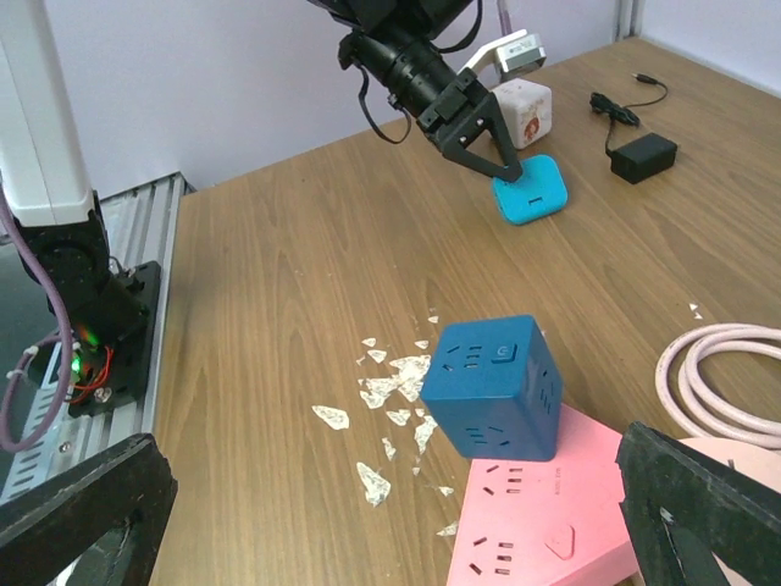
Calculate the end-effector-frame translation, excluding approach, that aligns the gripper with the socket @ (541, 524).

right: 0.074 m, down: 0.137 m

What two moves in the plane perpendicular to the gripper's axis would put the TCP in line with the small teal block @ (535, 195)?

right: 0.136 m, down: 0.045 m

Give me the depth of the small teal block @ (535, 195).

0.458 m

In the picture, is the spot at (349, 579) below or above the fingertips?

below

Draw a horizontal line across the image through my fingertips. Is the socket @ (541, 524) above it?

no

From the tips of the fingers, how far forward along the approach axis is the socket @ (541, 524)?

0.092 m

